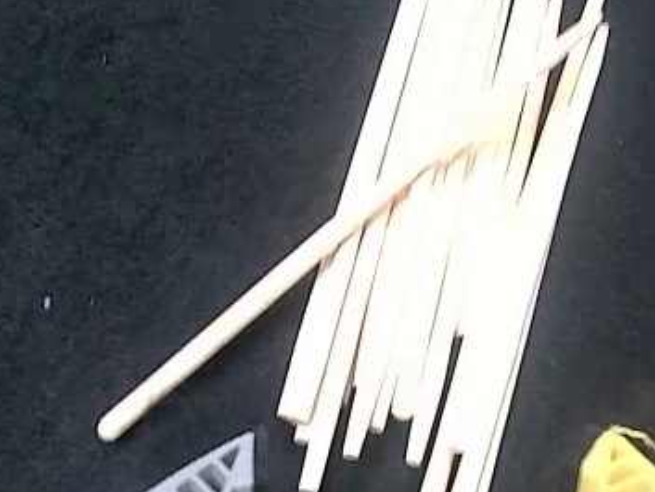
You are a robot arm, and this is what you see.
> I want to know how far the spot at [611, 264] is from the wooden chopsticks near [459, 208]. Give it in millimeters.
50
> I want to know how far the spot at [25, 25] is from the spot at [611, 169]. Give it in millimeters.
186
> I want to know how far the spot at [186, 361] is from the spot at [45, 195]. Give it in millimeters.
65
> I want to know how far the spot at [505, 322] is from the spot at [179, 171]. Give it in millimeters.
100
